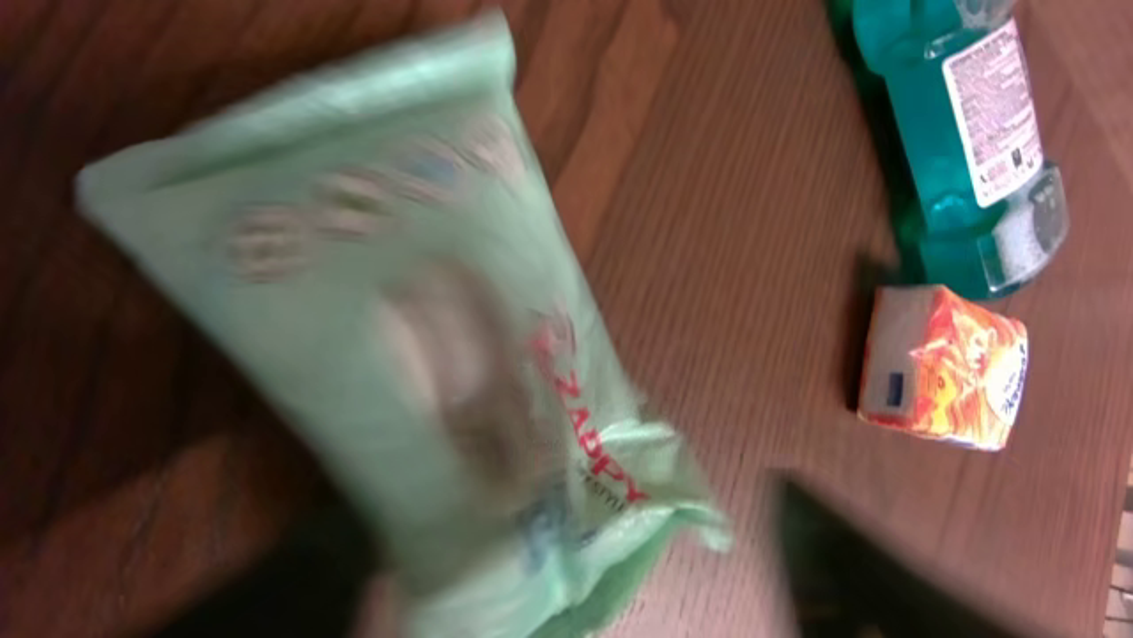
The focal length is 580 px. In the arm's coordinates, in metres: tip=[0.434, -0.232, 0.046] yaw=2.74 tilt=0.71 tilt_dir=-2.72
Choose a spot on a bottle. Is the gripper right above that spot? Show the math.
Bottle: pixel (985, 229)
Going straight down, the gripper lands at: (536, 515)
Error right in the picture ≈ 0.195 m
Error up in the picture ≈ 0.076 m
Picture right, in the arm's axes = (cos(yaw), sin(yaw)) = (cos(2.74), sin(2.74)) = (-0.920, 0.391)
Picture up, in the arm's axes = (-sin(yaw), cos(yaw)) = (-0.391, -0.920)
Move = error right · picture right + error up · picture up = 0.195 · (-0.920, 0.391) + 0.076 · (-0.391, -0.920) = (-0.209, 0.006) m
Target = tip + move = (0.434, -0.232) + (-0.209, 0.006) = (0.225, -0.226) m
Length of the move = √((-0.209)² + 0.006²) = 0.209 m
Lined up (within 0.02 m)? 0.209 ≥ 0.02, so no
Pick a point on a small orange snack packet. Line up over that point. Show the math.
Small orange snack packet: pixel (946, 348)
Going straight down, the gripper lands at: (536, 515)
Error right in the picture ≈ 0.167 m
Error up in the picture ≈ 0.032 m
Picture right, in the arm's axes = (cos(yaw), sin(yaw)) = (cos(2.74), sin(2.74)) = (-0.920, 0.391)
Picture up, in the arm's axes = (-sin(yaw), cos(yaw)) = (-0.391, -0.920)
Move = error right · picture right + error up · picture up = 0.167 · (-0.920, 0.391) + 0.032 · (-0.391, -0.920) = (-0.166, 0.036) m
Target = tip + move = (0.434, -0.232) + (-0.166, 0.036) = (0.268, -0.196) m
Length of the move = √((-0.166)² + 0.036²) = 0.170 m
Lined up to begin with (within 0.02 m)? 0.170 ≥ 0.02, so no
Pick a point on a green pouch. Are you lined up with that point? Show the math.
Green pouch: pixel (337, 220)
Going straight down, the gripper lands at: (536, 515)
Error right in the picture ≈ -0.033 m
Error up in the picture ≈ 0.052 m
Picture right, in the arm's axes = (cos(yaw), sin(yaw)) = (cos(2.74), sin(2.74)) = (-0.920, 0.391)
Picture up, in the arm's axes = (-sin(yaw), cos(yaw)) = (-0.391, -0.920)
Move = error right · picture right + error up · picture up = -0.033 · (-0.920, 0.391) + 0.052 · (-0.391, -0.920) = (0.010, -0.061) m
Target = tip + move = (0.434, -0.232) + (0.010, -0.061) = (0.444, -0.293) m
Length of the move = √(0.010² + (-0.061)²) = 0.062 m
Lined up (within 0.02 m)? 0.062 ≥ 0.02, so no
